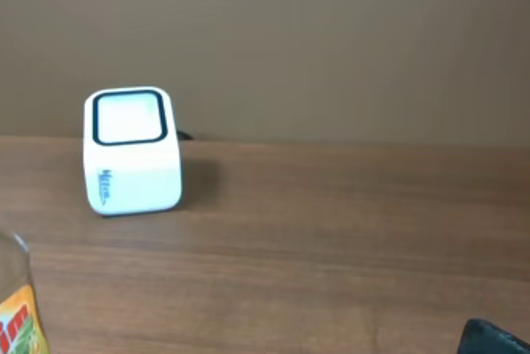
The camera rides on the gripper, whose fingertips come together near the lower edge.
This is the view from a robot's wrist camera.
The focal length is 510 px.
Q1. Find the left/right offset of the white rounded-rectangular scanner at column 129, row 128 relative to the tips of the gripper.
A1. Left by 8.2 cm.

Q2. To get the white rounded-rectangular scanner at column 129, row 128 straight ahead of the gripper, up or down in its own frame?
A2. Down.

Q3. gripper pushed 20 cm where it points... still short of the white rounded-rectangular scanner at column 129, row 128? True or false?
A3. True.

